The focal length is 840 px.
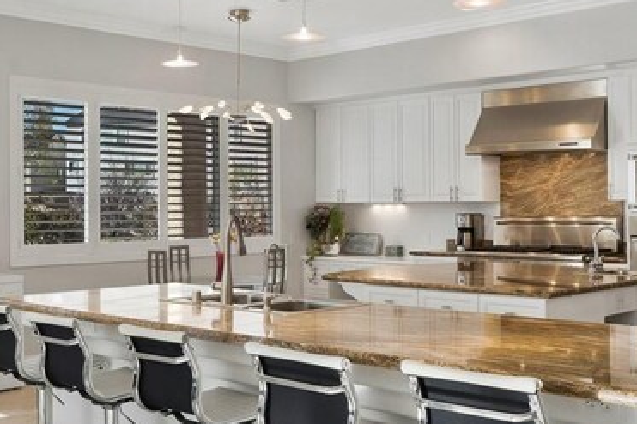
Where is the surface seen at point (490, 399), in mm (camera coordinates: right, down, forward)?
(413, 451, 2022)

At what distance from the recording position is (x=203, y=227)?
7655mm

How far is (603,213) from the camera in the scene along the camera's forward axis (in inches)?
276

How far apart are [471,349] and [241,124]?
222 inches

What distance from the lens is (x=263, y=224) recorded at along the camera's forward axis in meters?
8.19

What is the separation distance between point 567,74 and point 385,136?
1.94 meters

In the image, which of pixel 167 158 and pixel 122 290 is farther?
pixel 167 158

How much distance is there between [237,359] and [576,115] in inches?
173

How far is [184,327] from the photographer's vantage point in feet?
10.1

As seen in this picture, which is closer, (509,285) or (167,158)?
(509,285)

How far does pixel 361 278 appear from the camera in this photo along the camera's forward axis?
5160mm

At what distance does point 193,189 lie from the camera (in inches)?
298

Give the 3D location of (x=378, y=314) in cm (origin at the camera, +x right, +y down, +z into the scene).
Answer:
(24, 41, 336)

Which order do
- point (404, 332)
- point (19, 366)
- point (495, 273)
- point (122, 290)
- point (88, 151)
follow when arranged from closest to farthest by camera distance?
point (404, 332), point (19, 366), point (122, 290), point (495, 273), point (88, 151)

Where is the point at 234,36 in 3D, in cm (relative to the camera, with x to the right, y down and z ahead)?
(-78, -163, 774)

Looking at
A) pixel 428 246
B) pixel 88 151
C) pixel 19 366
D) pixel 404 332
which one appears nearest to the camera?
pixel 404 332

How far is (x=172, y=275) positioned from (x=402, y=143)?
2530mm

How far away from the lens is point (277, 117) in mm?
8344

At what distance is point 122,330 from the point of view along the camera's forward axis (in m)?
2.94

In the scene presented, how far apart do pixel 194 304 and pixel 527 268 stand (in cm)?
263

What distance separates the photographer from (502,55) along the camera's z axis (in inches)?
269

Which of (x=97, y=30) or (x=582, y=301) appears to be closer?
(x=582, y=301)

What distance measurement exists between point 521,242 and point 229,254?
425cm
